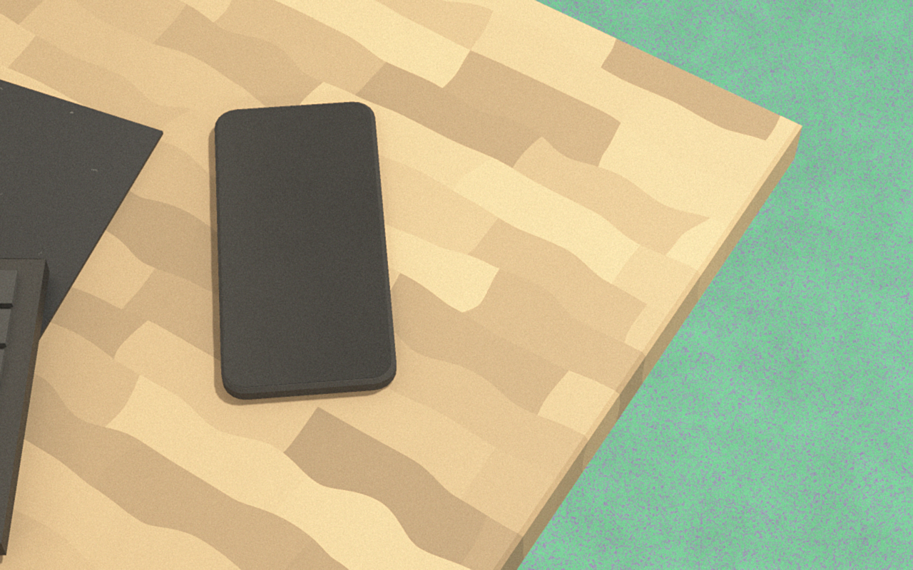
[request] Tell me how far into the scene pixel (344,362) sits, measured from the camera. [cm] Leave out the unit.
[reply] 77
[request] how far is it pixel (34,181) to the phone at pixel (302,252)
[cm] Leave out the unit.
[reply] 12
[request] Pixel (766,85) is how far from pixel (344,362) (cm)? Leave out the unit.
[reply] 128
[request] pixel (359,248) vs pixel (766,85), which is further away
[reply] pixel (766,85)
